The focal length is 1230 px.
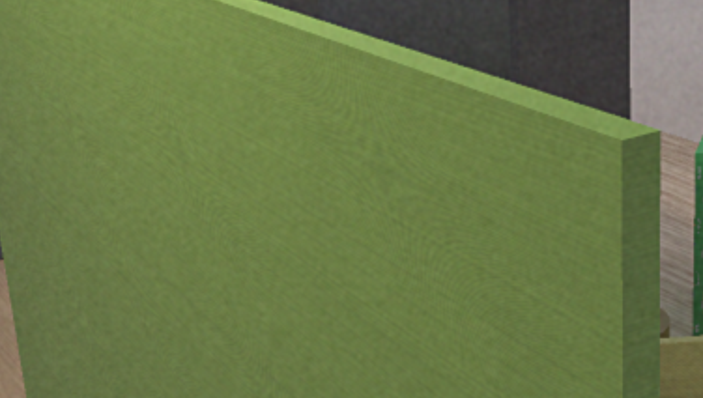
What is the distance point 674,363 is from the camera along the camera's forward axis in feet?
3.956

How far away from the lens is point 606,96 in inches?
84.78

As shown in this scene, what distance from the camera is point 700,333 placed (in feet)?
4.365

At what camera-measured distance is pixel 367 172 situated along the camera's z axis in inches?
26.40

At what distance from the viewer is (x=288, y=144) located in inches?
29.90

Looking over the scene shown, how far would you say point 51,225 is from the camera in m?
1.419
